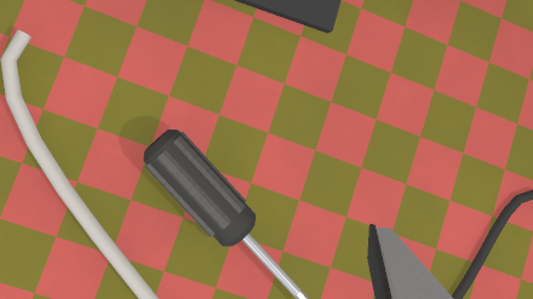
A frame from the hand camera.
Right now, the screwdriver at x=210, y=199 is twenty-three centimetres from the gripper tips.
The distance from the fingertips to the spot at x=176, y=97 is twenty-five centimetres.
